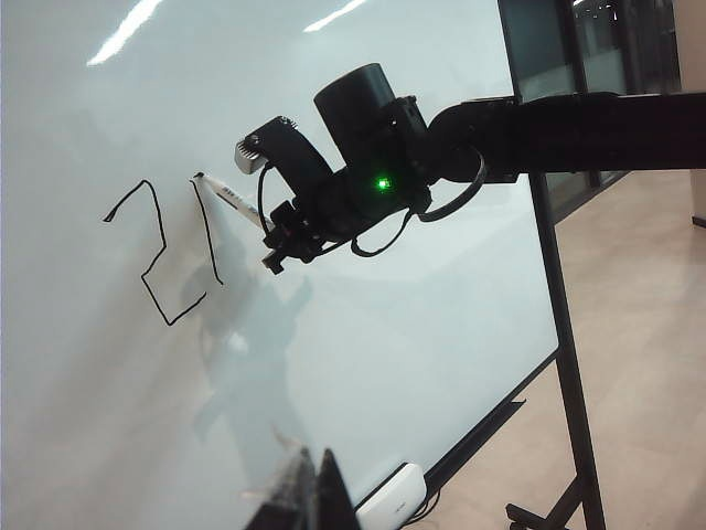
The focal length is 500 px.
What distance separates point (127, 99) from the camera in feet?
1.62

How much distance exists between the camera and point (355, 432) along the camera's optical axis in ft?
2.30

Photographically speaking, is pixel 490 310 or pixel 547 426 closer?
pixel 490 310

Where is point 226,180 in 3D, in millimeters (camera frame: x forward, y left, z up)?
(563, 152, 96)

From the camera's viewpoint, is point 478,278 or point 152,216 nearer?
point 152,216

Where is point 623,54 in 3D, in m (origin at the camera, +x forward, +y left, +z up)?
(4.275, -2.221, 1.798)

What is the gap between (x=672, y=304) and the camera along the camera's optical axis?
2.42m

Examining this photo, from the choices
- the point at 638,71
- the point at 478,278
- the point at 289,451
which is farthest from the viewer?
the point at 638,71

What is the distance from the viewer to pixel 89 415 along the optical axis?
0.48 meters

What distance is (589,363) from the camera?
2.16 m

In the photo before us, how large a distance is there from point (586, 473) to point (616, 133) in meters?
1.05

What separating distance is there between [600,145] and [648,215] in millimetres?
3827

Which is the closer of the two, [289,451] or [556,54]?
[289,451]

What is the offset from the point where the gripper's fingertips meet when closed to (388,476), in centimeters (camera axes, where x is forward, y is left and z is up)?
(64.9, -4.8, -27.3)

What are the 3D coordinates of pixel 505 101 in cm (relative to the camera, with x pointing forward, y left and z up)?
(35.7, -10.2, 11.7)

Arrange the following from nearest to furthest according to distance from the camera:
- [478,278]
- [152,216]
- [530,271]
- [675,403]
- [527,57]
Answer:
[152,216] → [478,278] → [530,271] → [675,403] → [527,57]

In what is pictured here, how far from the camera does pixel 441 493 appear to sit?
1.68 meters

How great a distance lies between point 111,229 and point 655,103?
1.534 feet

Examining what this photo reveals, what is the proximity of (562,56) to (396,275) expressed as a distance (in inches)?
143.81

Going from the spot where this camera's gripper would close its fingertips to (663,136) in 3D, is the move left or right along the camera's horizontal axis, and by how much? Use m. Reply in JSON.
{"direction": "right", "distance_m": 0.203}

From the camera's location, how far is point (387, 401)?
0.74 m

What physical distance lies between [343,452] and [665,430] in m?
1.46

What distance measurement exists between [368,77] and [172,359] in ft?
1.16

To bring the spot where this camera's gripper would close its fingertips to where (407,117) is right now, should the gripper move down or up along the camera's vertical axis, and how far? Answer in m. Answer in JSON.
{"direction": "up", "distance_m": 0.151}

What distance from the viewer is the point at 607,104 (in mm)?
331

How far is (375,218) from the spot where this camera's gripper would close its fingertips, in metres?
0.34

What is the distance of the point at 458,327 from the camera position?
2.746 feet
